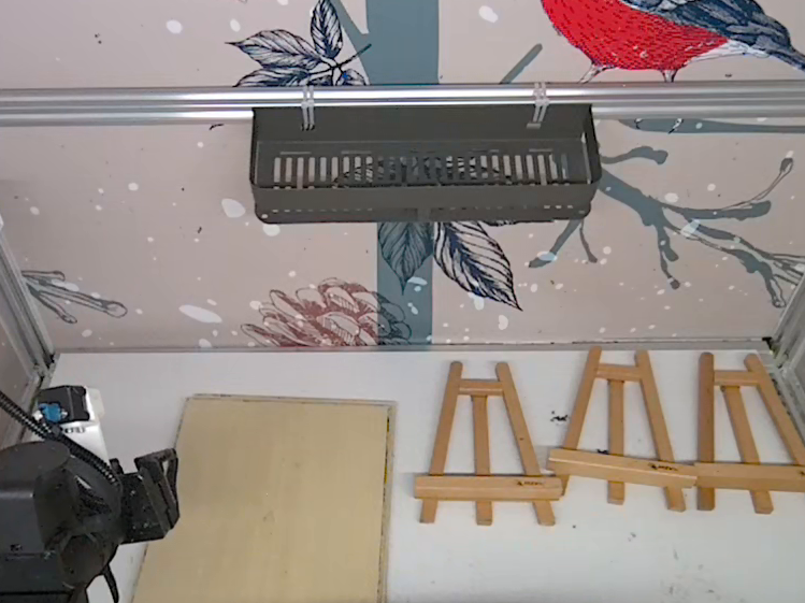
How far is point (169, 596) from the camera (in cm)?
94.5
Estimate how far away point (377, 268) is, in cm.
116.4
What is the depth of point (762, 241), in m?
1.124
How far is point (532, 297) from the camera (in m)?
1.210
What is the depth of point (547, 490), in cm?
101.7
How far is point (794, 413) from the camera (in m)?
1.187
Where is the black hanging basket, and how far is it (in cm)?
(305, 171), 95.3 cm
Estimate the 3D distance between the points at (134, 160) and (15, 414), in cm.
54.3
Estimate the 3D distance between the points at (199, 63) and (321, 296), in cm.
38.3
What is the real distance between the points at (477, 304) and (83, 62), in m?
0.637
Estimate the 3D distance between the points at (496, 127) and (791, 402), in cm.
65.0
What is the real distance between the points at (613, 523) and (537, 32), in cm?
62.2
